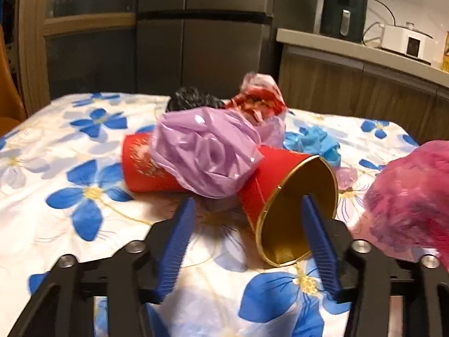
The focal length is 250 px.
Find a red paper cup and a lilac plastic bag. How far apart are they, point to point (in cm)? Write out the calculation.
Red paper cup: pixel (270, 196), depth ~ 13.9 cm
Lilac plastic bag: pixel (207, 147), depth ~ 15.6 cm
Difference across the image ~ 4.8 cm
Depth difference = 15.6 - 13.9 = 1.7 cm
Total distance = sqrt(difference across the image**2 + depth difference**2) = sqrt(4.8**2 + 1.7**2) = 5.1 cm
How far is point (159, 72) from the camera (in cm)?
107.2
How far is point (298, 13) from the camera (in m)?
1.015
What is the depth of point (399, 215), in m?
0.127
